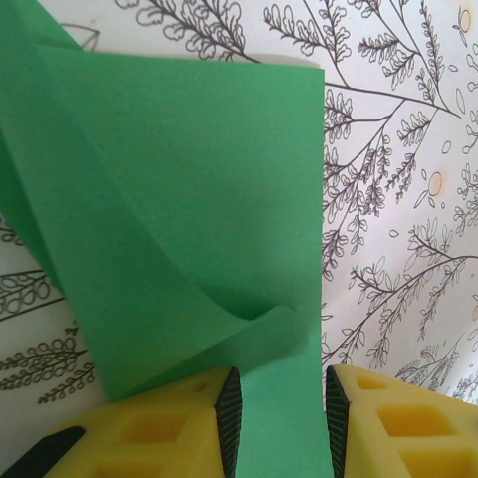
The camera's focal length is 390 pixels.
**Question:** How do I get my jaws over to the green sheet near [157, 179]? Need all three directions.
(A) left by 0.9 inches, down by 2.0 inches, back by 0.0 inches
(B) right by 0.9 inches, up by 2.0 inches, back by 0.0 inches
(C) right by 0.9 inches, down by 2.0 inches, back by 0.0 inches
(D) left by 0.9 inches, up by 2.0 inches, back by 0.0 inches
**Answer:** (D)

